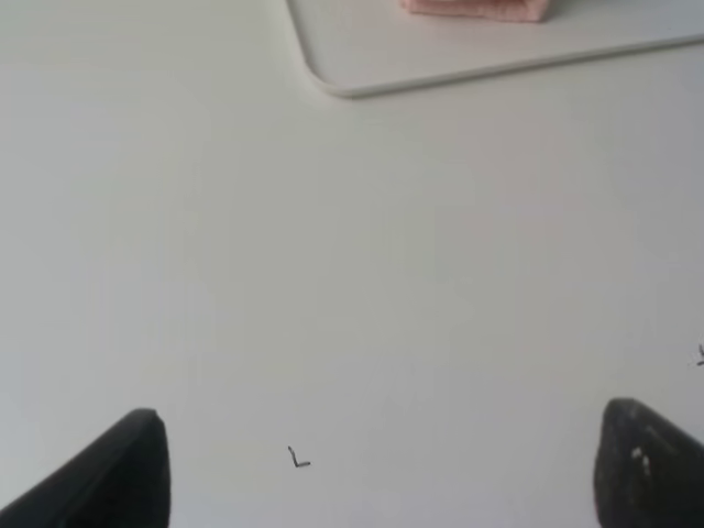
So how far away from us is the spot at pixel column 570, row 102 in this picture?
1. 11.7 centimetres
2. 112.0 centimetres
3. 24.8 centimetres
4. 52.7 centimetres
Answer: 4. 52.7 centimetres
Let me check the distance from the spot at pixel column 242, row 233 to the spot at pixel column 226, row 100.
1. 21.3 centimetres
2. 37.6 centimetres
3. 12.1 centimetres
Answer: 3. 12.1 centimetres
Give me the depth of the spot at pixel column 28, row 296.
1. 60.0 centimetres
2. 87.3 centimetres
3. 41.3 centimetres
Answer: 3. 41.3 centimetres
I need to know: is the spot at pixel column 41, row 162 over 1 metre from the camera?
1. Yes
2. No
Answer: 2. No
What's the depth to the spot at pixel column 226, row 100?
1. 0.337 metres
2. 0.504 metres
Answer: 2. 0.504 metres
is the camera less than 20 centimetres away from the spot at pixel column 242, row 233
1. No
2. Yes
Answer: 1. No
